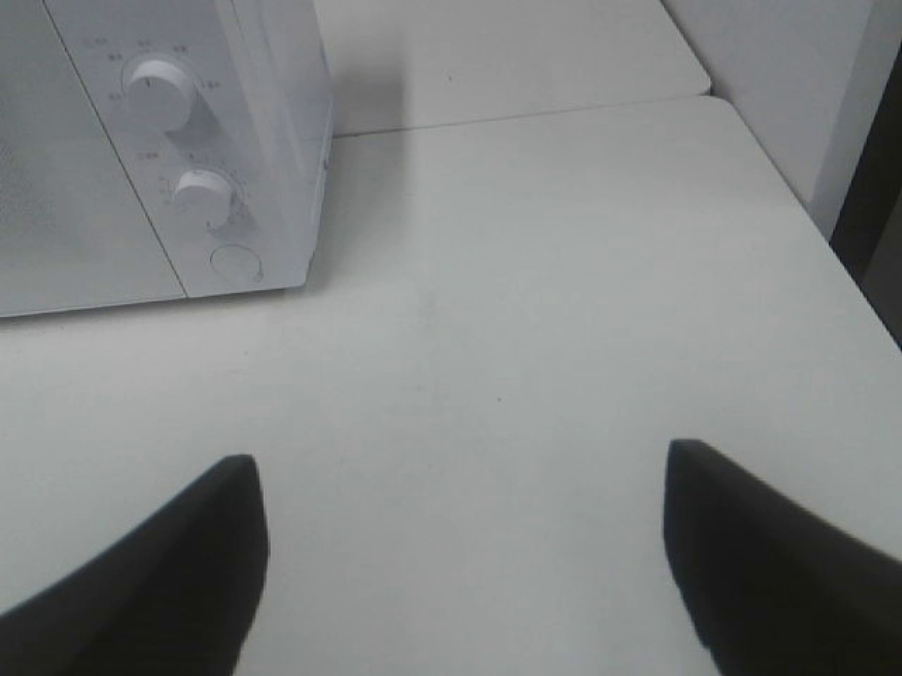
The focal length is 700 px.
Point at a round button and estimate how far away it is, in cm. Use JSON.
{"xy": [161, 92], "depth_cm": 40.5}
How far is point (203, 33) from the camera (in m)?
0.40
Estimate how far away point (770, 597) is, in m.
0.09
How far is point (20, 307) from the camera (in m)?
0.54
